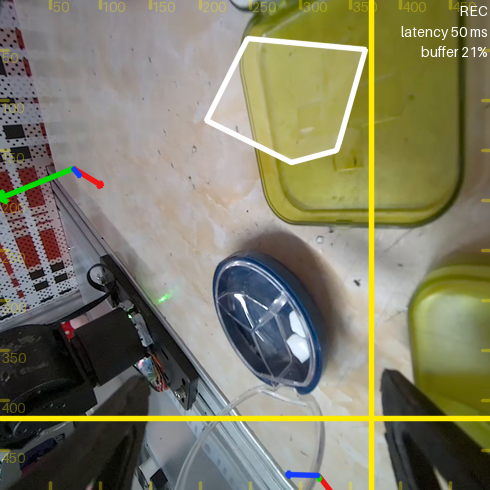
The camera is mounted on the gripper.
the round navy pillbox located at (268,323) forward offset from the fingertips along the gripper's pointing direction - 4.3 centimetres
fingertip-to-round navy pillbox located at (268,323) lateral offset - right 0.3 centimetres
